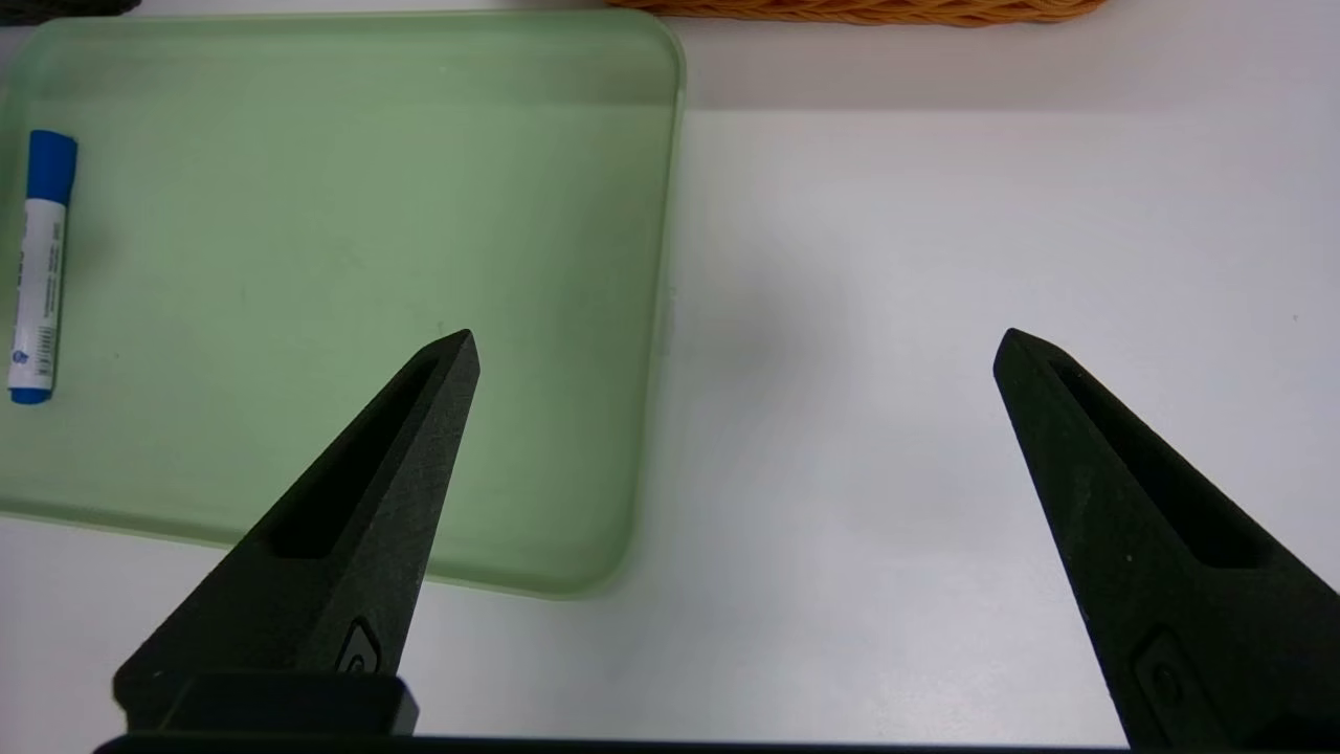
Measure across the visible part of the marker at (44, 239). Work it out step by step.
True span ≈ 14.5 cm
Edge pixels: (29, 403), (54, 132)
Span in pixels = √((54 - 29)² + (403 - 132)²) = 272 px
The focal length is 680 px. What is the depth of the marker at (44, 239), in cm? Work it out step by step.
Depth = focal length · true span / span in pixels = 680 · 14.5 / 272 = 36.2 cm
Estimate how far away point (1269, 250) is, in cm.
27.0
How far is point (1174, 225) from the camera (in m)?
0.276
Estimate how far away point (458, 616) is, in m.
0.307
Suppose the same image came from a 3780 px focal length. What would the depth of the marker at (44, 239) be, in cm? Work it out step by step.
Depth = focal length · true span / span in pixels = 3780 · 14.5 / 272 = 201.5 cm
